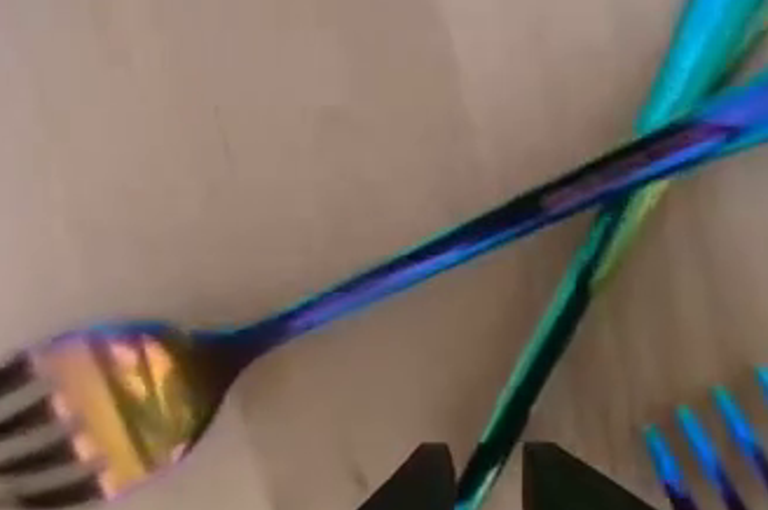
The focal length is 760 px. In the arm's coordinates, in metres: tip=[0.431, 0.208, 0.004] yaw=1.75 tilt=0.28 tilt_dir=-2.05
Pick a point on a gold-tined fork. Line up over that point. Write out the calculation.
Gold-tined fork: at (87, 412)
Where the gripper would land: (507, 465)
Gap right in the image ≈ -0.062 m
Gap up in the image ≈ 0.008 m
Image right, in the arm's axes = (cos(yaw), sin(yaw)) = (cos(1.75), sin(1.75)) = (-0.178, 0.984)
Image up, in the arm's axes = (-sin(yaw), cos(yaw)) = (-0.984, -0.178)
Move = gap right × image right + gap up × image up = -0.062 × (-0.178, 0.984) + 0.008 × (-0.984, -0.178) = (0.003, -0.062) m
Target = tip + move = (0.431, 0.208) + (0.003, -0.062) = (0.434, 0.146) m
Distance to move = √(0.003² + (-0.062)²) = 0.062 m
Lined up already (within 0.02 m)? 0.062 ≥ 0.02, so no
